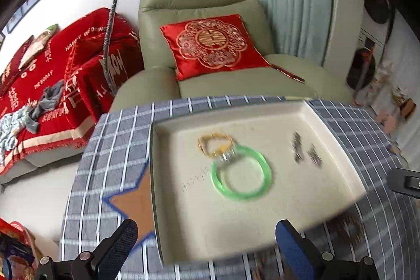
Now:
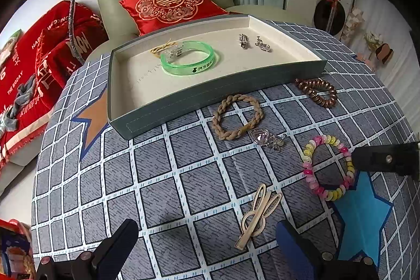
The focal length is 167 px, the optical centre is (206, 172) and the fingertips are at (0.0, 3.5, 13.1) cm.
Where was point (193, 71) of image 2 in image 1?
[245, 198]
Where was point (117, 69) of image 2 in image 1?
[157, 153]
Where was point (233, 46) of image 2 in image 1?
[285, 154]
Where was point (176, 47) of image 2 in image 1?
[229, 154]
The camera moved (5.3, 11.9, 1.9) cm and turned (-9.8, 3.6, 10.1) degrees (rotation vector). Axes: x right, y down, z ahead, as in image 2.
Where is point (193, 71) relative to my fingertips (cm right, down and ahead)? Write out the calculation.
Match in image 1: (245, 198)
Lens distortion: too large to triangulate
Estimated depth ~ 18.3 cm
Right of the camera ~ -1.6 cm
Down from the camera ~ -12.8 cm
Offset = (right, down, depth) - fingertips = (-1.6, -12.8, 18.3) - (0.0, 3.5, 13.1) = (-1.6, -16.3, 5.2) cm
Between the fingers? no
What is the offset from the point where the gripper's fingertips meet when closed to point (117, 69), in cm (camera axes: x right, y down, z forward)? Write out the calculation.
Match in image 1: (157, 153)
Lens distortion: too large to triangulate
Estimated depth ~ 20.9 cm
Right of the camera ~ -14.8 cm
Down from the camera ~ -17.2 cm
Offset = (right, down, depth) - fingertips = (-14.8, -17.2, 20.9) - (0.0, 3.5, 13.1) = (-14.8, -20.7, 7.8) cm
Between the fingers? no
